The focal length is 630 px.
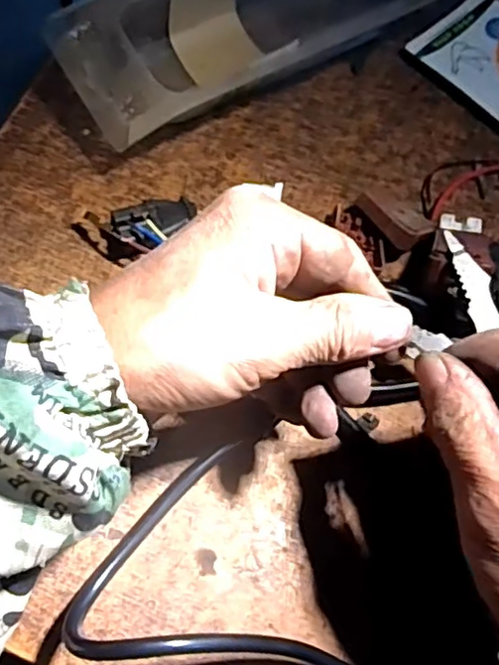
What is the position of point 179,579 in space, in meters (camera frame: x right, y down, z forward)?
(-0.033, 0.116, 0.280)

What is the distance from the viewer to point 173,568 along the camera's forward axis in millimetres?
282

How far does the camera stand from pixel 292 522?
0.997ft

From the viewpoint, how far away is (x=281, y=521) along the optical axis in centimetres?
30.3

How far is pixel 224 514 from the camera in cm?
29.9

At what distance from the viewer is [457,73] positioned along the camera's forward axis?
457 mm

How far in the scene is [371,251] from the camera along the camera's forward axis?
14.85 inches

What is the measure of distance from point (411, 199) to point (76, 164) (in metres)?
0.200

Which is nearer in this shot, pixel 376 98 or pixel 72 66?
pixel 72 66

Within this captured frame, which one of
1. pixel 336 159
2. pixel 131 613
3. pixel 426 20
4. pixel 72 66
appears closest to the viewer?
pixel 131 613

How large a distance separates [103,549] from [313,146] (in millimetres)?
271

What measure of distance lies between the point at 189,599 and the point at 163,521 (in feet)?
0.126

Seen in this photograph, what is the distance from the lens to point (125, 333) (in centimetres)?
21.0

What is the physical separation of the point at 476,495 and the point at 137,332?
5.07 inches

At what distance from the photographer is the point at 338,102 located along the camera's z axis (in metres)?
0.433

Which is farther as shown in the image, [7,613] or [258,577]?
[258,577]

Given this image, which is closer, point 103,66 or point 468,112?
point 103,66

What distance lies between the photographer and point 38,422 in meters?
0.192

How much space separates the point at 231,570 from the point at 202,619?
0.088 ft

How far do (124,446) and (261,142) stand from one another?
24.2cm

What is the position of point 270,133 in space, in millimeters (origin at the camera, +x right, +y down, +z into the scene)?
(9, -117, 412)

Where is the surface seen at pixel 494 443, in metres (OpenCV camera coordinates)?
(0.084, 0.040, 0.230)

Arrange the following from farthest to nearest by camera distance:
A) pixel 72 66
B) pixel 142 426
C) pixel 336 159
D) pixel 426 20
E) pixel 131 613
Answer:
pixel 426 20
pixel 336 159
pixel 72 66
pixel 131 613
pixel 142 426
